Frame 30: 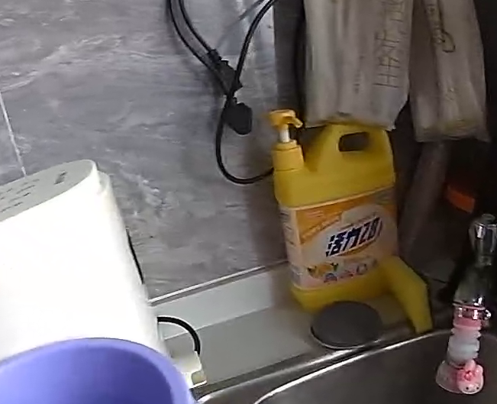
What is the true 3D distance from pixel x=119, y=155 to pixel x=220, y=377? 272 millimeters.
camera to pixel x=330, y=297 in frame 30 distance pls 546 millimeters.
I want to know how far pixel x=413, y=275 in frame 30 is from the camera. 503 millimeters.
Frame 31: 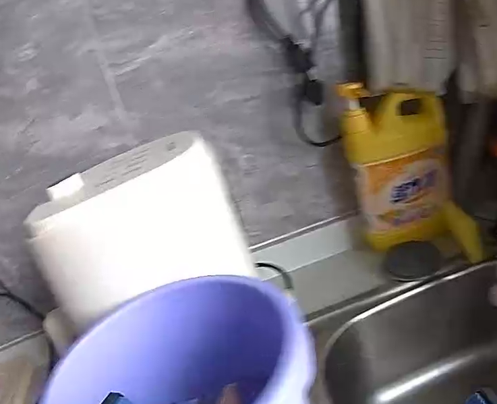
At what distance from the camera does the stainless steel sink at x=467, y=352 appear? 512 millimeters.
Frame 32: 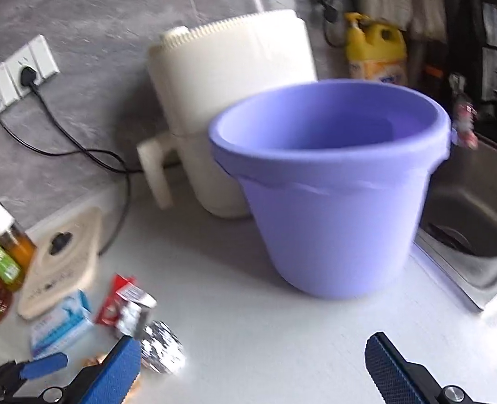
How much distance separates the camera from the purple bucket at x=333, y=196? 164 millimeters.
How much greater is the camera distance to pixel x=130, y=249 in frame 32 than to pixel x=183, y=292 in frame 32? 97 millimeters.
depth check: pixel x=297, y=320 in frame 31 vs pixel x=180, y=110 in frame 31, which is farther Pixel x=180, y=110 in frame 31.
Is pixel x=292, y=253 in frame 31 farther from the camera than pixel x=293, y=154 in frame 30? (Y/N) Y.
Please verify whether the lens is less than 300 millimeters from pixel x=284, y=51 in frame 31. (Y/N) N.
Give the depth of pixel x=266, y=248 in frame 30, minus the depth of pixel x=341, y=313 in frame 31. 111 millimeters.
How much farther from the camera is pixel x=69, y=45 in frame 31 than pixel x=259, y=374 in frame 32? 276 millimeters.
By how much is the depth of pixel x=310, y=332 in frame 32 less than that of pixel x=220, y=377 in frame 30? 245 millimeters.
